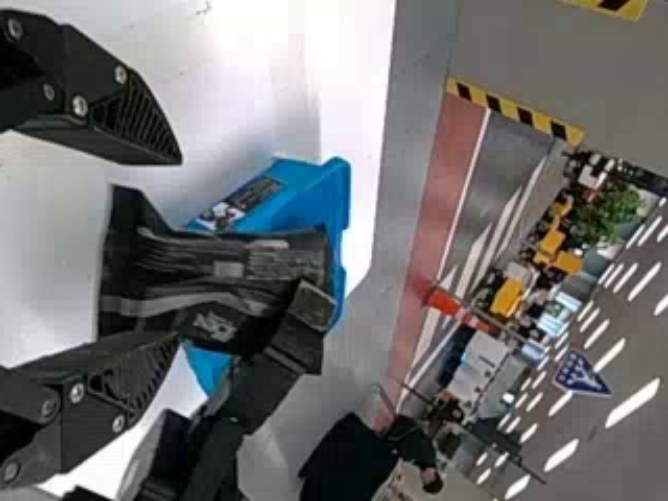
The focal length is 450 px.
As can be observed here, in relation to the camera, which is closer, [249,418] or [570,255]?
[249,418]

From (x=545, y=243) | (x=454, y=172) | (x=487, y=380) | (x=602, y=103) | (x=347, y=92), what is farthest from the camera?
(x=545, y=243)

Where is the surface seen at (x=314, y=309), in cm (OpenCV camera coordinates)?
(-1.1, 3.2, 24.3)

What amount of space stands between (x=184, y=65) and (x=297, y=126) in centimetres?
16.6

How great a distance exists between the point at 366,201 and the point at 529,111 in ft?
6.64

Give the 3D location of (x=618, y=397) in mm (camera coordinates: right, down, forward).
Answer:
(3656, 1892, 5790)

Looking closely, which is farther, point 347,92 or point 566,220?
point 566,220

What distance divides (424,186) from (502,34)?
122.2 centimetres

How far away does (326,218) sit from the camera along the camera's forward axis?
54.5cm

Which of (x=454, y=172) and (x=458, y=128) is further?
(x=454, y=172)

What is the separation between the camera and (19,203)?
0.989 ft

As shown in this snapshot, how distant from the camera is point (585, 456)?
5.68m

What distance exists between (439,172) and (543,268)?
6933mm

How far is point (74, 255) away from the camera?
1.162 ft

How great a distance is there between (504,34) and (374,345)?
2.87 metres

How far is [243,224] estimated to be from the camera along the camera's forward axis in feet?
1.33

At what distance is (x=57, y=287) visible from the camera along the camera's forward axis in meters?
0.35

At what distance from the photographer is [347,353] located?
3.74 m

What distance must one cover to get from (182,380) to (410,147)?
7.859ft

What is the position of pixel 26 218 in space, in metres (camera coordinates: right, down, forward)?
(-0.214, -0.023, 0.309)

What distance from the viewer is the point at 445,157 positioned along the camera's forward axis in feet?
10.79

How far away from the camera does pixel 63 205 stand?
0.33 m

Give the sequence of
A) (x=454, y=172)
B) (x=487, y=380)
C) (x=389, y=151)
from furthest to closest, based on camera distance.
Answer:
1. (x=487, y=380)
2. (x=454, y=172)
3. (x=389, y=151)
